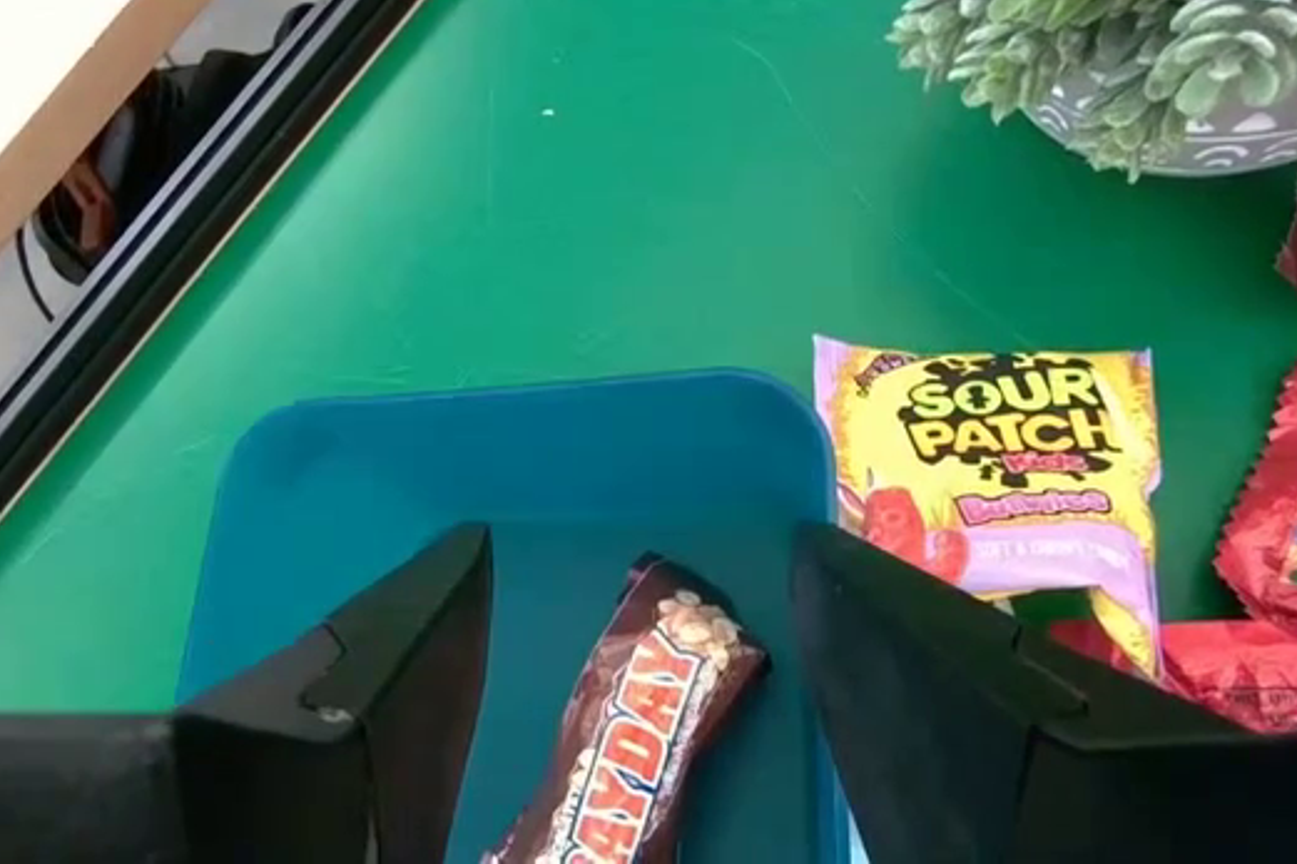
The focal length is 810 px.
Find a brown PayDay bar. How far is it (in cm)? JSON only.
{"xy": [673, 666], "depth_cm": 17.0}
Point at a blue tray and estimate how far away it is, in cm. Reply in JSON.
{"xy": [673, 464], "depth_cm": 18.3}
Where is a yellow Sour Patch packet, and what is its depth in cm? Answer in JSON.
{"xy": [994, 444], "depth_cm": 15.9}
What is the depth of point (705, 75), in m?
0.255
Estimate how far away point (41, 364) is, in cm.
29.4
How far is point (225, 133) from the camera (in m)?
0.305
